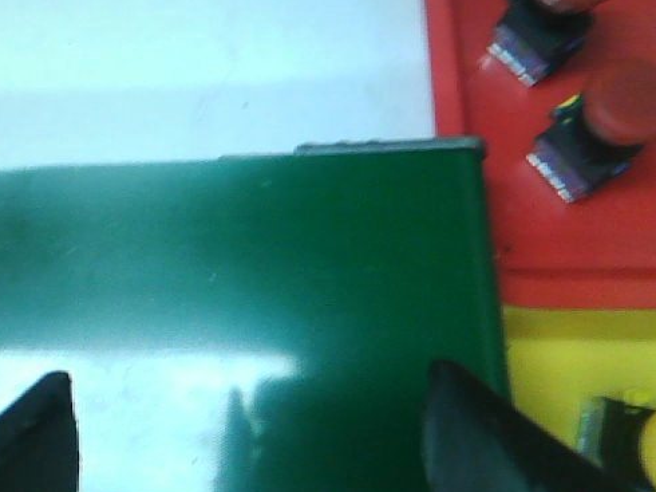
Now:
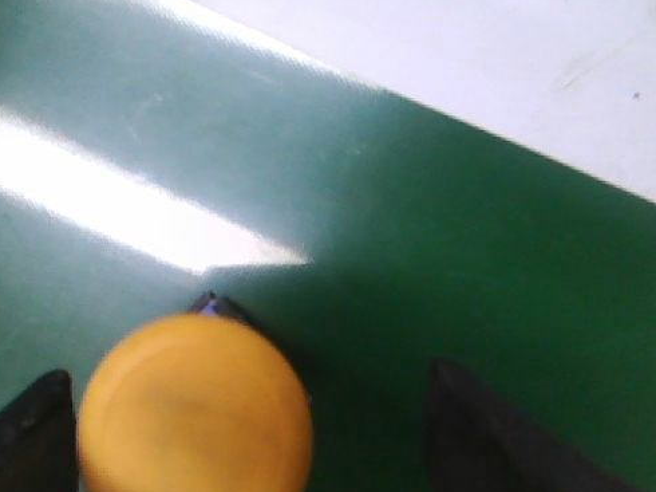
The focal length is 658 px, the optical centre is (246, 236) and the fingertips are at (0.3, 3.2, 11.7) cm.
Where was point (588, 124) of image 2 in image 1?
[222, 133]
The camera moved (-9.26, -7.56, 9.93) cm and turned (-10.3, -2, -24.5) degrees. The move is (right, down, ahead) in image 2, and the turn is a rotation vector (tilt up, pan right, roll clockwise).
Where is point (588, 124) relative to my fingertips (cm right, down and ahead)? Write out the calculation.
Same point in image 1: (222, 133)
Lens distortion: small
With the camera's turn undone = (222, 133) rotated by (10.3, 2, 24.5) degrees = (316, 15)
Parallax in x = 316 - 588 = -272 px
Pixels from centre = 316 - 246 = 70 px
Depth = (focal length × move right - pixels from centre × move ahead) / parallax = (658 × (-9.26) - 70 × 9.93) / (-272) = (-6093.08 - 695.1) / (-272) = -6788.18 / (-272) = 25.0 cm
Right of the camera = (x - centre x) × depth / focal length = (588 - 246) × 25.0 / 658 = 13.0 cm
Down from the camera = (y - centre y) × depth / focal length = (124 - 236) × 25.0 / 658 = -4.3 cm
From the fingertips = (right, down, depth) - fingertips = (13.0, -4.3, 25.0) - (0.3, 3.2, 11.7) = (12.7, -7.5, 13.3) cm
Would the fingertips close on that exact spot? no
